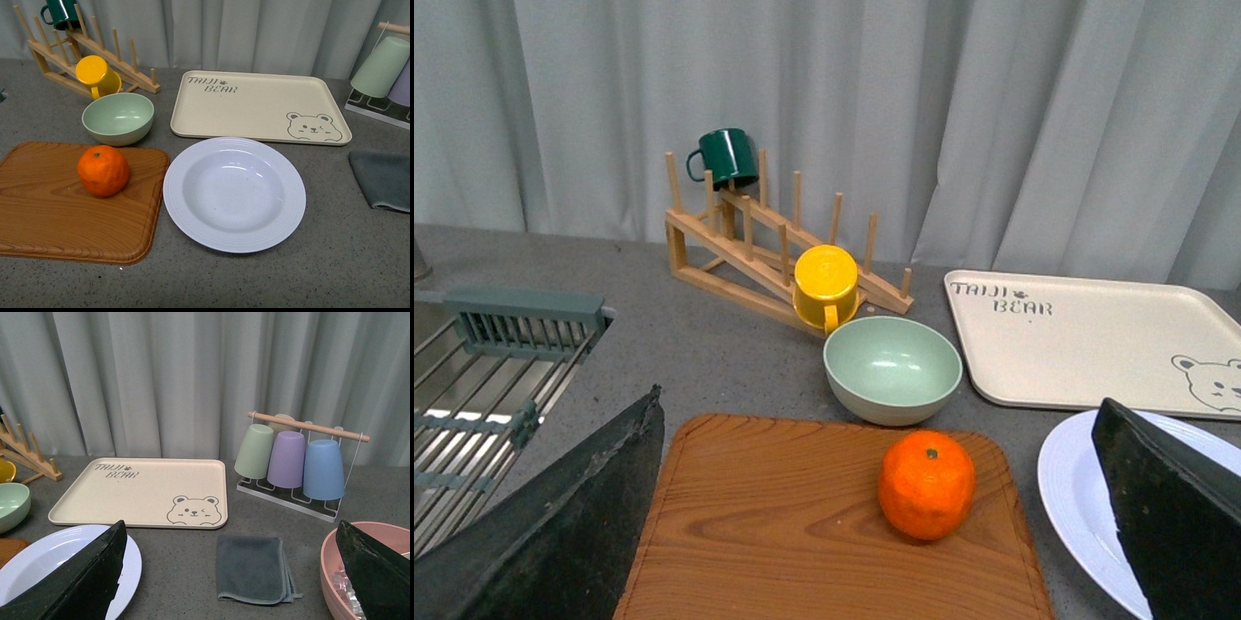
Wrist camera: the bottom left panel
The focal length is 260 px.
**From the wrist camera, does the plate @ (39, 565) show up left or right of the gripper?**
left

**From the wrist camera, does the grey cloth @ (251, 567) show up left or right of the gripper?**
right

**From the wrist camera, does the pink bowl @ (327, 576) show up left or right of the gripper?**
right

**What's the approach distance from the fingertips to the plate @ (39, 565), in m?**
0.201 m

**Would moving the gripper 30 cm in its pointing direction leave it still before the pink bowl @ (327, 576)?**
no

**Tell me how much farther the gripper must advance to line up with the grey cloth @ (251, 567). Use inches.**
8.4 in

